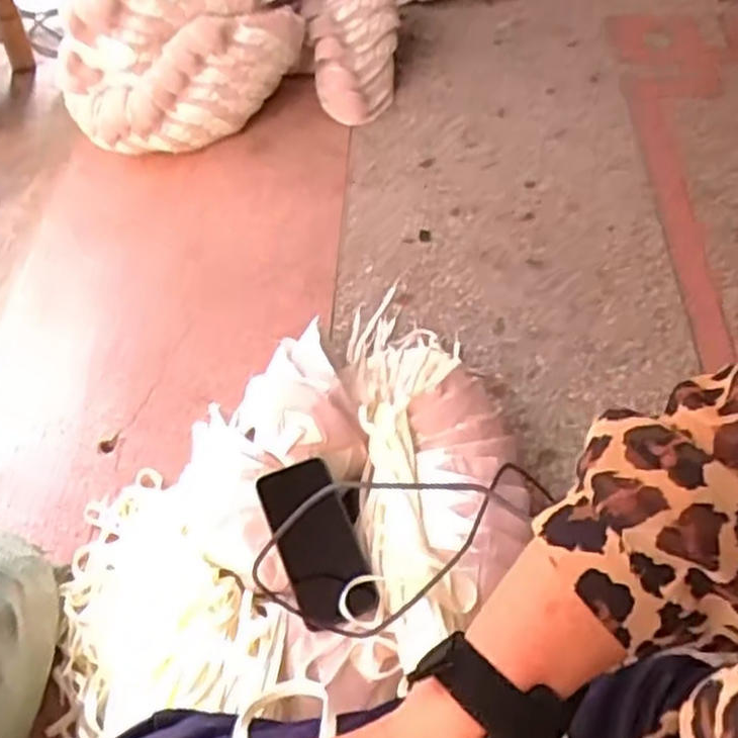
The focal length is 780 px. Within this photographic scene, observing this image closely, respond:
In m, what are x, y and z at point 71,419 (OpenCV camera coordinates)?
(-0.407, 0.068, 1.072)

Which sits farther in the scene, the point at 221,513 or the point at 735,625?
the point at 221,513

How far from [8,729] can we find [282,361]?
1.521 ft

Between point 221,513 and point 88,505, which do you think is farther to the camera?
point 88,505

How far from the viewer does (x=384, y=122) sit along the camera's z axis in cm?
153.8

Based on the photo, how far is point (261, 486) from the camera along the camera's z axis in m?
0.83

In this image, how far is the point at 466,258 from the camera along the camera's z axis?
1300 mm

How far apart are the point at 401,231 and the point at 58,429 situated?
0.64 metres

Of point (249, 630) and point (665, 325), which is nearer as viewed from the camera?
point (249, 630)

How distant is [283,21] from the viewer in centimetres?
138.9

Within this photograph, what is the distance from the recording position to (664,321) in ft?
4.03

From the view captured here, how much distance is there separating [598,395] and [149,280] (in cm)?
71.0

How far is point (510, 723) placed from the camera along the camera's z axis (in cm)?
31.1

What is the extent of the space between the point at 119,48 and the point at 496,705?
1.32 m

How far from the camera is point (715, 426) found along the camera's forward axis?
29.4 cm

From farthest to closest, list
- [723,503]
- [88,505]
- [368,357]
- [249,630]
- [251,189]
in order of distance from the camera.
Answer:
[251,189] → [368,357] → [88,505] → [249,630] → [723,503]

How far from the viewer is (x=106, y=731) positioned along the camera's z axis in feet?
2.49

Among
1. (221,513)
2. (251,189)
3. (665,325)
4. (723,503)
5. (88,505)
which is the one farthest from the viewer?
(251,189)

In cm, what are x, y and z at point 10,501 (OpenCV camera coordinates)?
(-46.0, 17.1, 100.7)

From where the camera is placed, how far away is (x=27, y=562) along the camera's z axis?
0.79 meters

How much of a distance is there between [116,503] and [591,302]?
0.77 metres

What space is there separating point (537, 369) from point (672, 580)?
34.25 inches

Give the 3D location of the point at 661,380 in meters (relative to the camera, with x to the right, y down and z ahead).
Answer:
(0.436, 0.017, 1.169)
